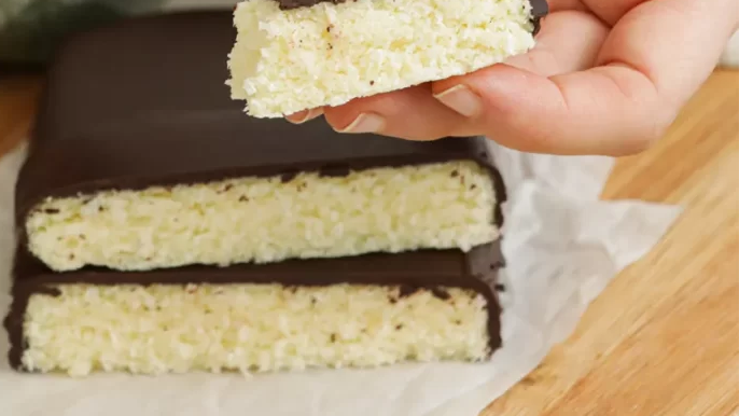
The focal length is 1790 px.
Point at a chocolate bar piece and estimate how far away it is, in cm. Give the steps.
Position in the image: (259, 314)
Edge pixels: (7, 327), (497, 305)
Span in the image = √((497 − 7)² + (327 − 305)²) = 490 px
True span ≈ 10.1 cm
Depth = focal length × true span / span in the image = 1790 × 10.1 / 490 = 36.9 cm
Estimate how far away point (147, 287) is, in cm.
37.5
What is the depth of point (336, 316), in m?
0.37
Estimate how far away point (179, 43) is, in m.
0.40
